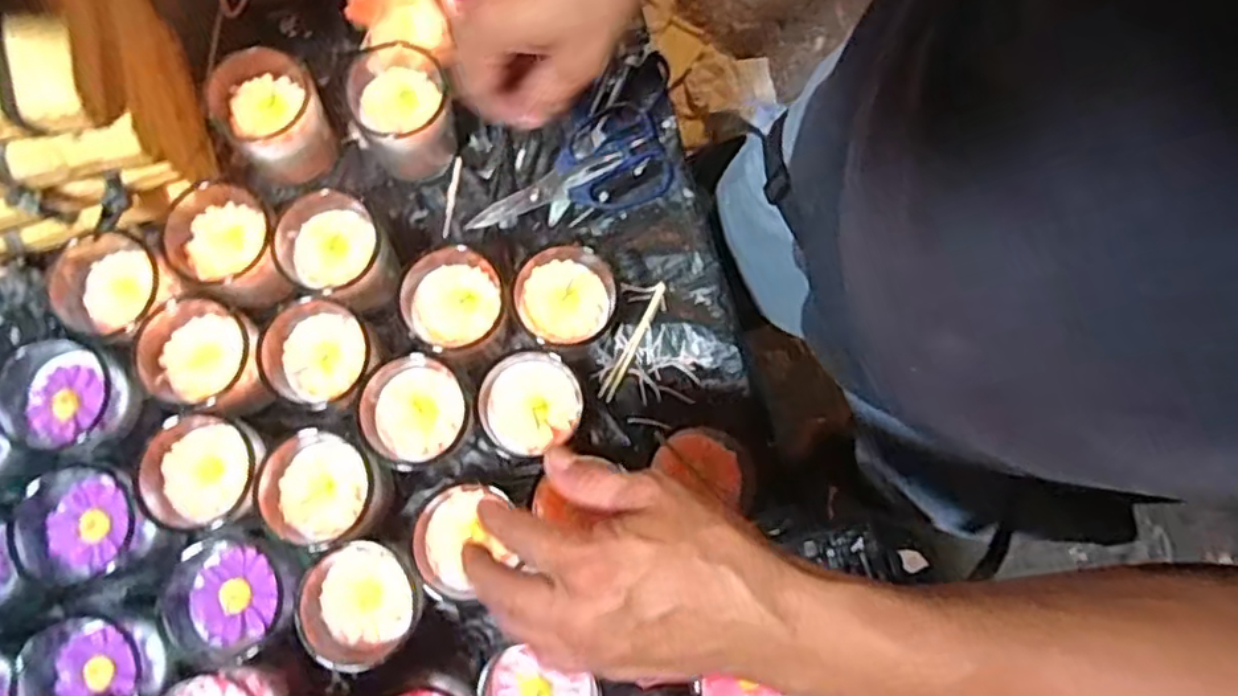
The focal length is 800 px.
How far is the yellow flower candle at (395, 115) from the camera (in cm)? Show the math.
Edge pixels: (402, 46), (402, 181)
Actual size parallel to the image plane ≈ 10.2 cm
Apparent size = 181 - 46 = 135 px
Depth = focal length · actual size / apparent size = 800 · 10.2 / 135 = 60.4 cm
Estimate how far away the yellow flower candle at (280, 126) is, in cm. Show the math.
Edge pixels: (242, 50), (297, 190)
Actual size parallel to the image plane ≈ 11.2 cm
Apparent size = √((297 - 242)² + (190 - 50)²) = 150 px
Depth = focal length · actual size / apparent size = 800 · 11.2 / 150 = 59.7 cm
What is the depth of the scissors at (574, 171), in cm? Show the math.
Edge pixels: (466, 231), (670, 118)
Actual size parallel to the image plane ≈ 18.5 cm
Apparent size = √((670 - 466)² + (231 - 118)²) = 233 px
Depth = focal length · actual size / apparent size = 800 · 18.5 / 233 = 63.5 cm
